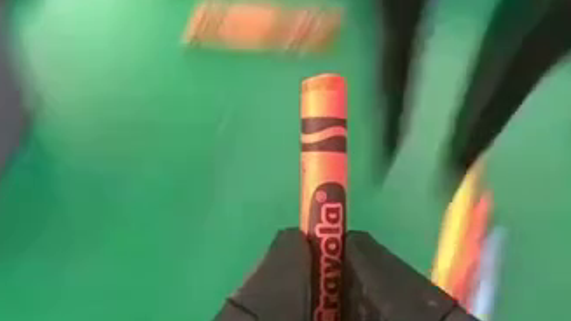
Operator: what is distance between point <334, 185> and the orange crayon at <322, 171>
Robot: approximately 0.3 centimeters
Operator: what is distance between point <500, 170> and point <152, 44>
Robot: approximately 21.4 centimeters
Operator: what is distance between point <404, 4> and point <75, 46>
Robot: approximately 24.2 centimeters
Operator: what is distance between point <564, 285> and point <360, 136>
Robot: approximately 12.2 centimeters
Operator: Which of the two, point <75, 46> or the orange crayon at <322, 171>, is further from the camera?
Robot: point <75, 46>
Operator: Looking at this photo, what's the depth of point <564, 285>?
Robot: approximately 26.4 centimeters
